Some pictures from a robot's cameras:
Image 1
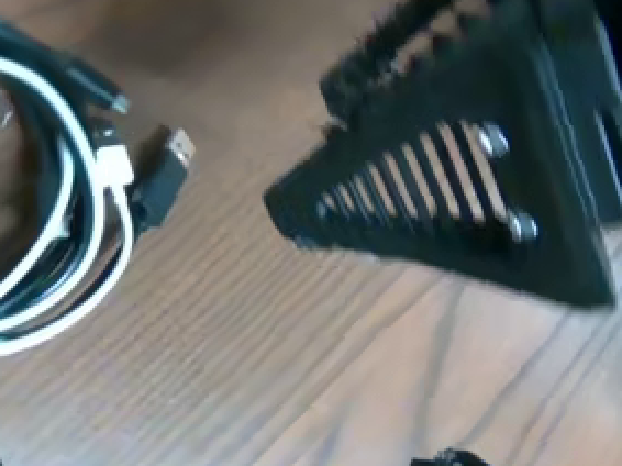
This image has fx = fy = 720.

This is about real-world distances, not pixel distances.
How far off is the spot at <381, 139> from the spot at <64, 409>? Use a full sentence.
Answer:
The straight-line distance between the spot at <64, 409> and the spot at <381, 139> is 0.149 meters.
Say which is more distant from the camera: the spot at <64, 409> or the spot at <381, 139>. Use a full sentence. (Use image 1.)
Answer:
Looking at the spot at <64, 409> and the spot at <381, 139>, the one further back is the spot at <64, 409>.
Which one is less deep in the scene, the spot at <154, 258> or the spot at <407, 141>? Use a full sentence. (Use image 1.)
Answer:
The spot at <154, 258> and the spot at <407, 141> differ in depth, and the closer of them is the spot at <407, 141>.
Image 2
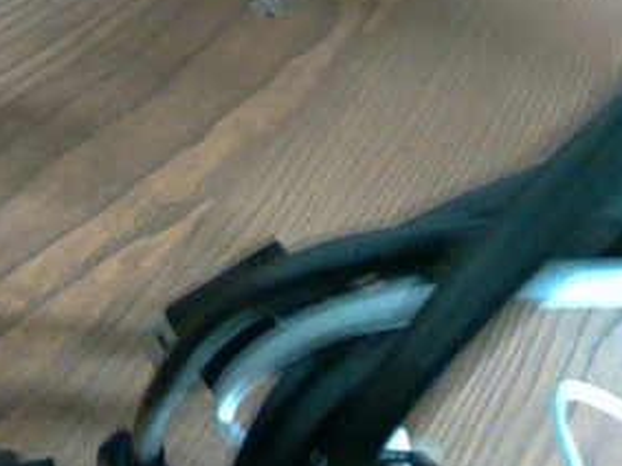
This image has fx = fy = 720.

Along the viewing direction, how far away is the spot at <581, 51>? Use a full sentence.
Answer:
From the viewpoint of this photo, the spot at <581, 51> is 0.442 meters away.
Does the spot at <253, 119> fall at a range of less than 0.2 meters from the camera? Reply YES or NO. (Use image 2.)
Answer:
NO.
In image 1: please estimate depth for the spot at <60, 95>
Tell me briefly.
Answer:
The camera depth at the spot at <60, 95> is 0.233 meters.
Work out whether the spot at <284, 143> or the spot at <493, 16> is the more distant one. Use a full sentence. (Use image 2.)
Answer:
Depth comparison of the spot at <284, 143> and the spot at <493, 16>: the farther is the spot at <493, 16>.
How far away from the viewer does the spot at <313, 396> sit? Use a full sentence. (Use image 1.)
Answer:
The camera sees the spot at <313, 396> at a depth of 0.292 meters.
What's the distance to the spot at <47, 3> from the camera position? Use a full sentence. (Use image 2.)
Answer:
From where the picture was taken, the spot at <47, 3> is about 0.275 meters away.
